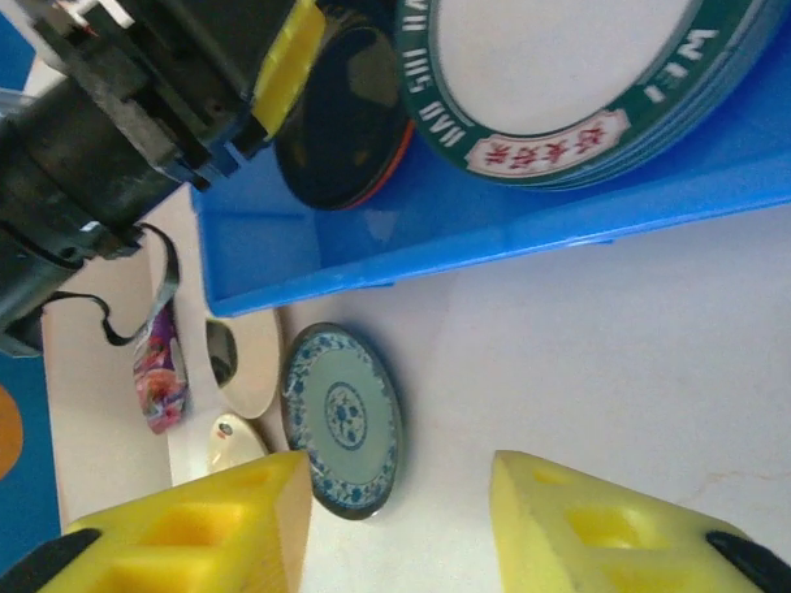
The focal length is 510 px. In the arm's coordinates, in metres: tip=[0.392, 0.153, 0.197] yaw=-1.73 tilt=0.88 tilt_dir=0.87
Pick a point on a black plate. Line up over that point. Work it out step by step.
Black plate: pixel (338, 112)
Where the gripper would land: (705, 357)
Error right in the picture ≈ -0.222 m
Error up in the picture ≈ 0.146 m
Picture right, in the arm's axes = (cos(yaw), sin(yaw)) = (cos(-1.73), sin(-1.73)) = (-0.159, -0.987)
Picture up, in the arm's axes = (-sin(yaw), cos(yaw)) = (0.987, -0.159)
Move = error right · picture right + error up · picture up = -0.222 · (-0.159, -0.987) + 0.146 · (0.987, -0.159) = (0.179, 0.196) m
Target = tip + move = (0.392, 0.153) + (0.179, 0.196) = (0.571, 0.349) m
Distance to move = √(0.179² + 0.196²) = 0.265 m
Already lined up (within 0.02 m)? 0.265 ≥ 0.02, so no
